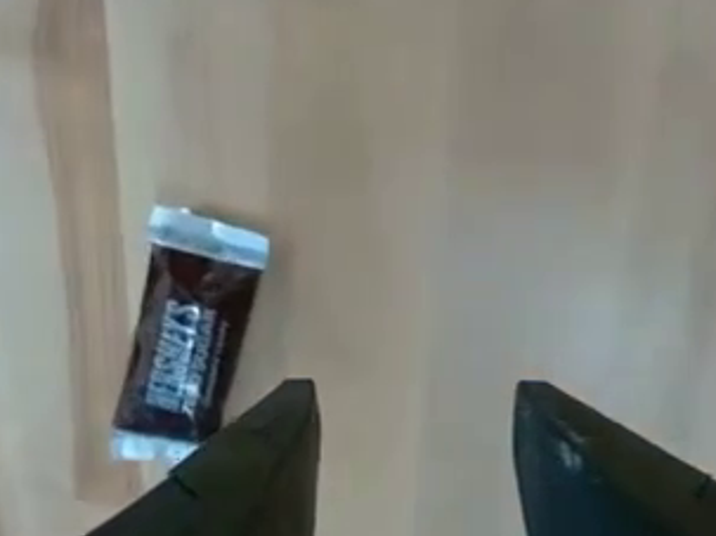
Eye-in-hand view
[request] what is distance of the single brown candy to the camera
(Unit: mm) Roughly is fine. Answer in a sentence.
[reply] The distance from the camera to the single brown candy is 210mm.
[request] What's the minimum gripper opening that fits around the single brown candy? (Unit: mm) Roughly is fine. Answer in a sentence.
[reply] For the single brown candy, the width is 28mm.
